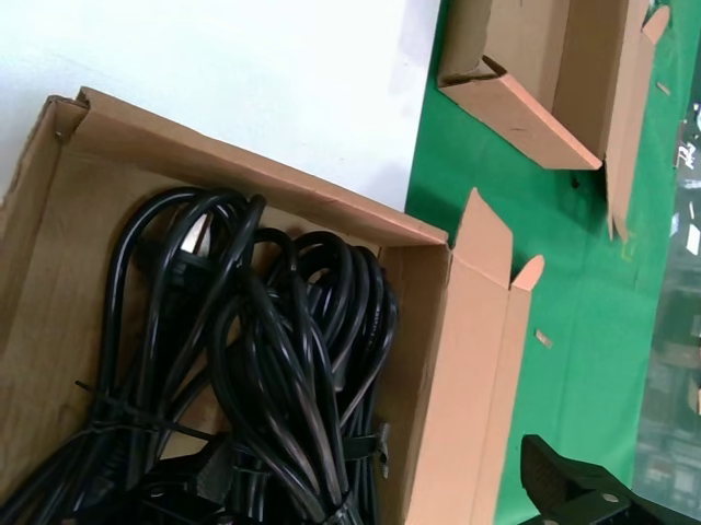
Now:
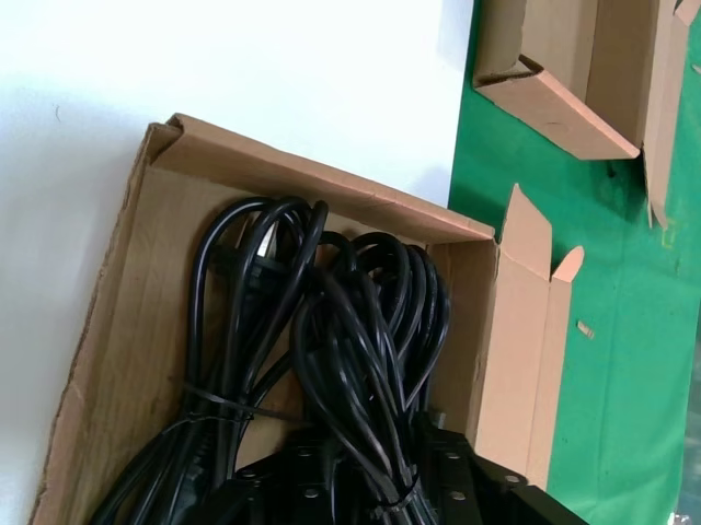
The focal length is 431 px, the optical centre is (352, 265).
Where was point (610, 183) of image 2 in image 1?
[574, 193]
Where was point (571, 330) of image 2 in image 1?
[529, 340]
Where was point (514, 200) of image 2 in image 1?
[471, 205]
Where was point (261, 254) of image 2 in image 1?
[187, 250]
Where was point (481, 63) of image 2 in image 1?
[445, 63]
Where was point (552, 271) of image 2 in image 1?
[512, 279]
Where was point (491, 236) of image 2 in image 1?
[444, 241]
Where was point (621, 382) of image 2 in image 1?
[577, 391]
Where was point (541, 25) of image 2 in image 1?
[510, 30]
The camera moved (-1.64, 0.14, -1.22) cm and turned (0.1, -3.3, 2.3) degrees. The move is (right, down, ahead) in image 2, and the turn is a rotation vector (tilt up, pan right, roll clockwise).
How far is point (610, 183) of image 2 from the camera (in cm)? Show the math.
Match in image 1: (574, 193)
Lens distortion: small
With the camera's turn undone = (574, 193) rotated by (-0.1, 3.3, -2.3) degrees = (603, 182)
Shift in x = 603 - 610 = -7 px, too small to triangulate
Depth by eye ≈ 46.3 cm
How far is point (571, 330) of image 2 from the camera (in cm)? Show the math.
Match in image 1: (529, 340)
Lens distortion: small
With the camera's turn undone = (529, 340) rotated by (-0.1, 3.3, -2.3) degrees = (562, 335)
Shift in x = 562 - 571 = -9 px, too small to triangulate
Depth by eye ≈ 42.7 cm
